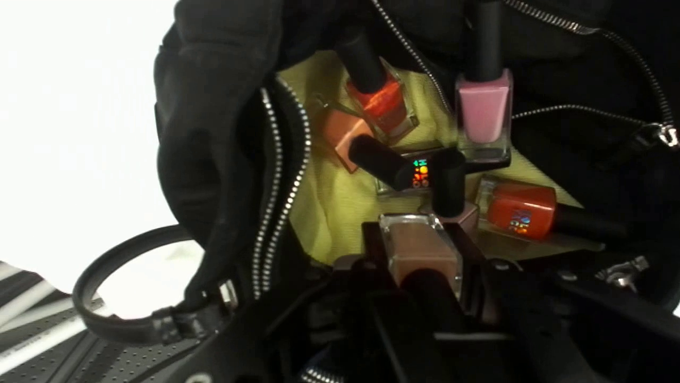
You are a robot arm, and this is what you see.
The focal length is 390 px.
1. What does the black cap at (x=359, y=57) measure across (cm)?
approx. 1.6 centimetres
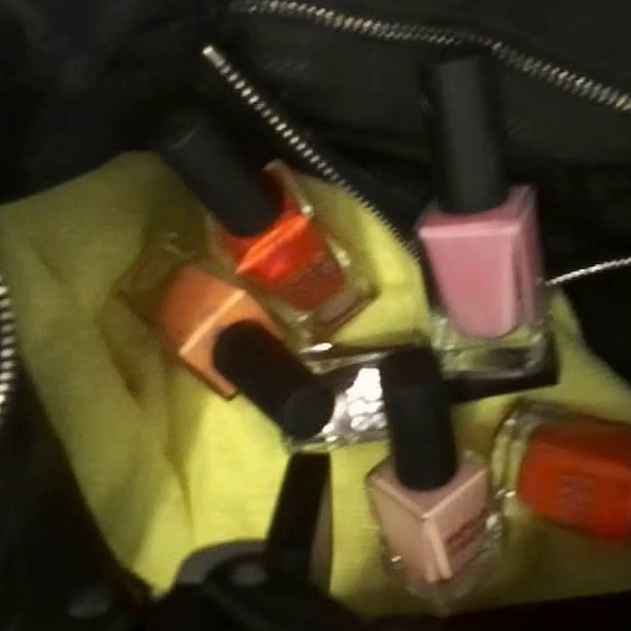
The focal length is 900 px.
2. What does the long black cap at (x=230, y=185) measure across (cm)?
approx. 1.4 centimetres
